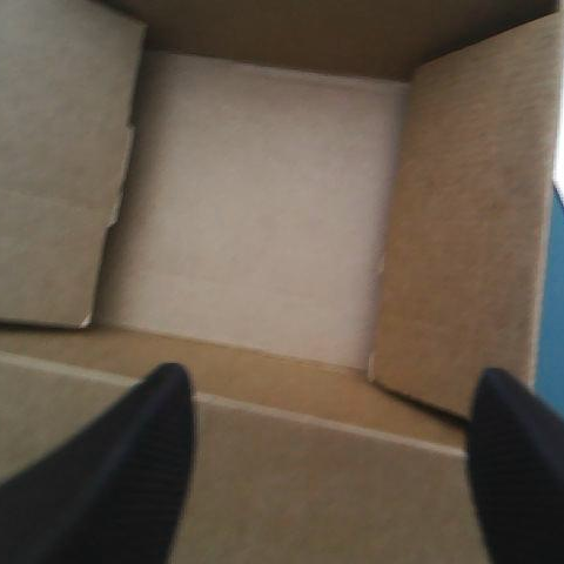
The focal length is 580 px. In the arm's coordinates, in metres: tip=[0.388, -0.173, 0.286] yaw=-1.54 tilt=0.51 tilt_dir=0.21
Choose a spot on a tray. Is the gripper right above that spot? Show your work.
Tray: at (257, 200)
Going straight down, the gripper lands at: (362, 363)
Offset right in the image: about -0.064 m
Offset up in the image: about 0.095 m
Image right, in the arm's axes = (cos(yaw), sin(yaw)) = (cos(-1.54), sin(-1.54)) = (0.031, -1.000)
Image up, in the arm's axes = (-sin(yaw), cos(yaw)) = (1.000, 0.031)
Move = offset right * image right + offset up * image up = -0.064 * (0.031, -1.000) + 0.095 * (1.000, 0.031) = (0.093, 0.067) m
Target = tip + move = (0.388, -0.173) + (0.093, 0.067) = (0.481, -0.106) m
Distance to move = sqrt(0.093^2 + 0.067^2) = 0.115 m
Lined up (within 0.02 m)? 0.115 >= 0.02, so no
